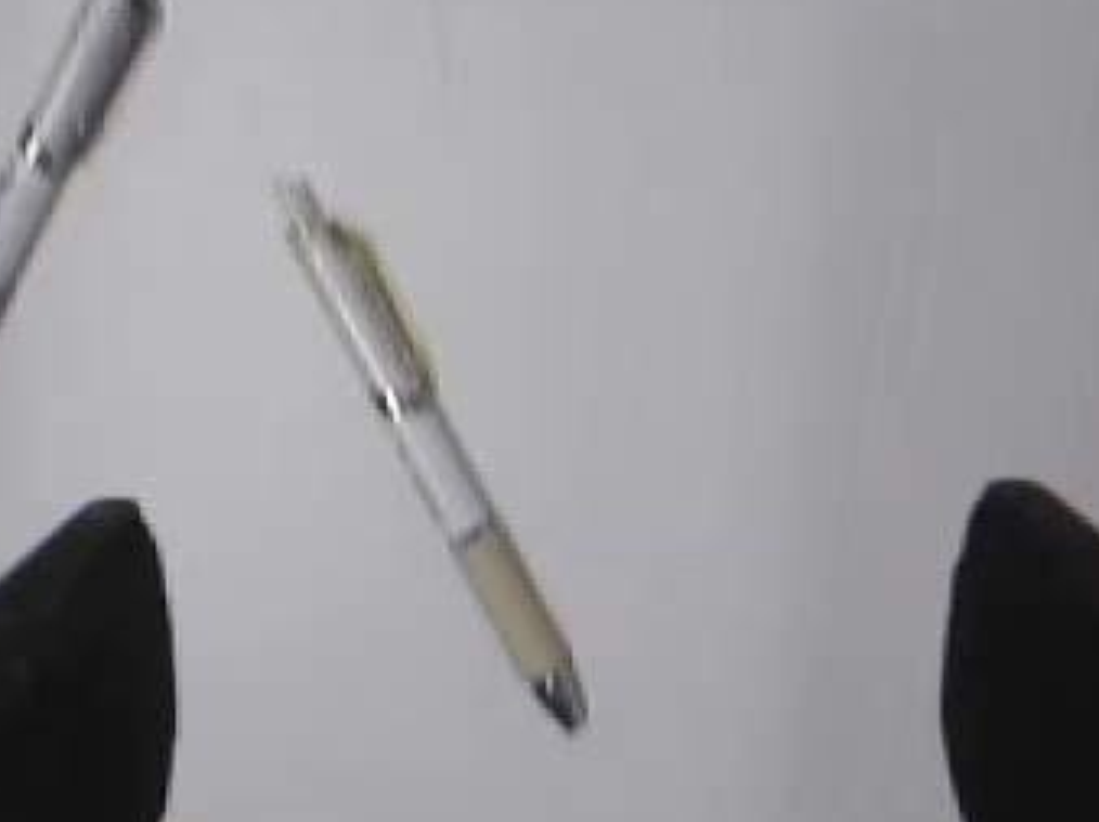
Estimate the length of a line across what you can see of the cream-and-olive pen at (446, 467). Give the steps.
Real size ≈ 14.2 cm
Endpoints: (297, 180), (581, 725)
Size in the image = sqrt((581 - 297)^2 + (725 - 180)^2) = 615 px
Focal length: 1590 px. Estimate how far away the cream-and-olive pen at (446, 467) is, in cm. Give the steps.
Distance = focal length * real size / size in the image = 1590 * 14.2 / 615 = 36.7 cm
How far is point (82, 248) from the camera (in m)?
0.370
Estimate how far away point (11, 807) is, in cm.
9.0
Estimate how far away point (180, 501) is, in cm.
37.4
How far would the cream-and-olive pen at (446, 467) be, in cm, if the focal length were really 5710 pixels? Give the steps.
Distance = focal length * real size / size in the image = 5710 * 14.2 / 615 = 131.8 cm
